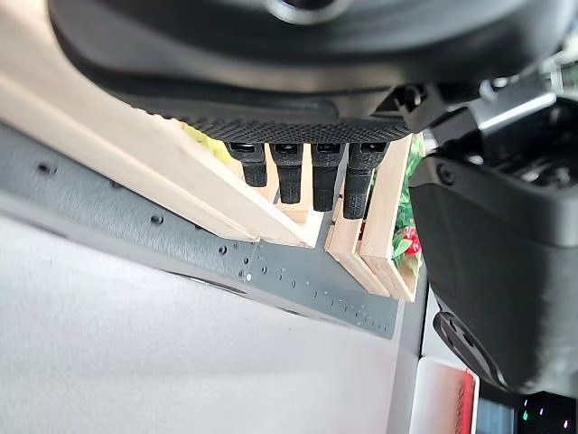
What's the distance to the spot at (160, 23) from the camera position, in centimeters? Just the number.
4.1

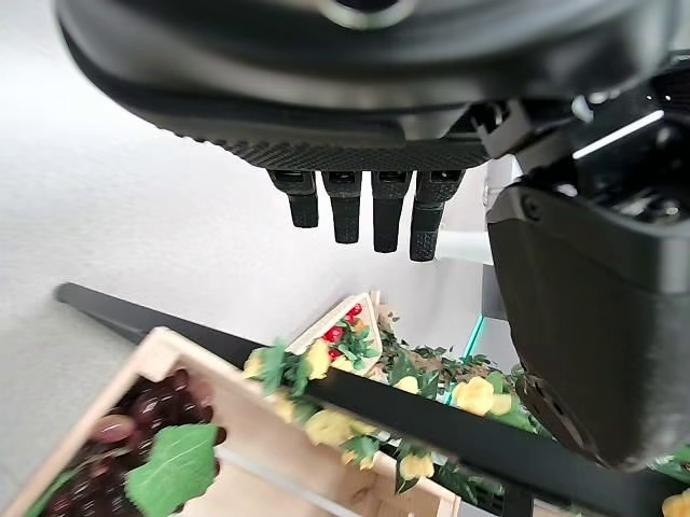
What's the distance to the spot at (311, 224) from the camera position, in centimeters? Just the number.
16.9

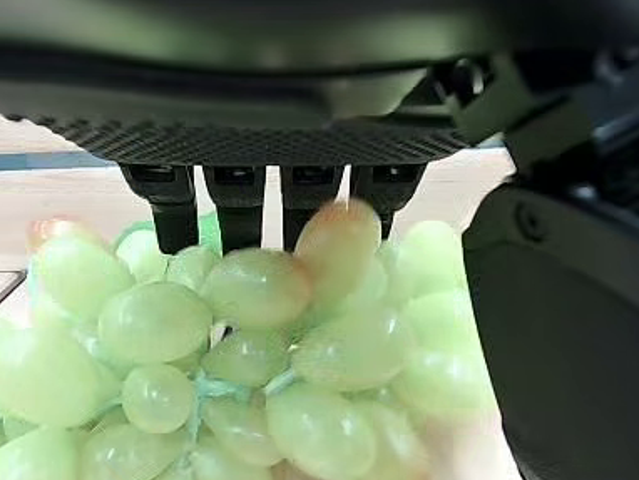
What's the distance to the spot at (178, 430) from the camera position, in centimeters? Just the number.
12.3

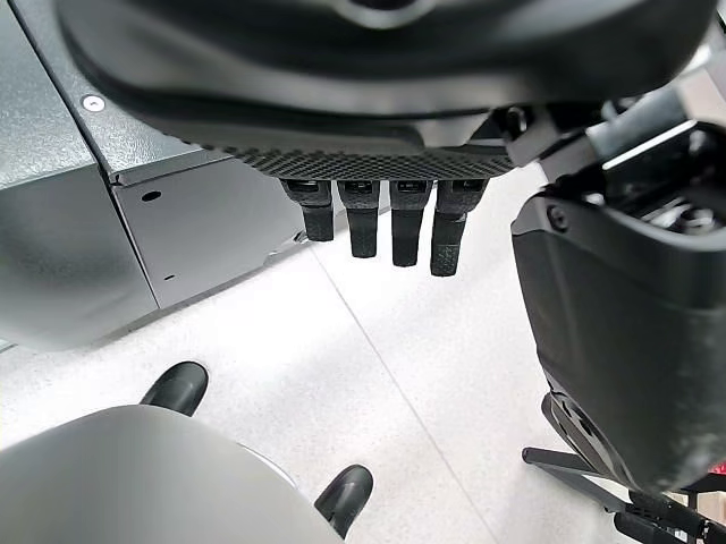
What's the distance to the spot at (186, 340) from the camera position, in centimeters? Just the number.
53.7

